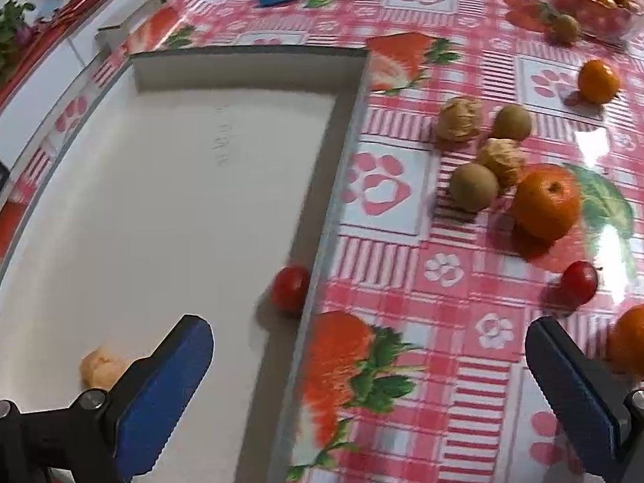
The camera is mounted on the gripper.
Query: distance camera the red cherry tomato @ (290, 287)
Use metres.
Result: 0.17 metres
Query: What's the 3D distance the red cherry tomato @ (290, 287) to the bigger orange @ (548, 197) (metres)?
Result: 0.13 metres
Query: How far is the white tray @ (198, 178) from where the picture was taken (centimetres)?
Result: 22 centimetres
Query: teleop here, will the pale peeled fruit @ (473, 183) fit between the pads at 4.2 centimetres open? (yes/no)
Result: yes
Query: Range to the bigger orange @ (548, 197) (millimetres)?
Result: 176 millimetres
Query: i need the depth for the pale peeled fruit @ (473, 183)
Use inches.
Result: 8 inches
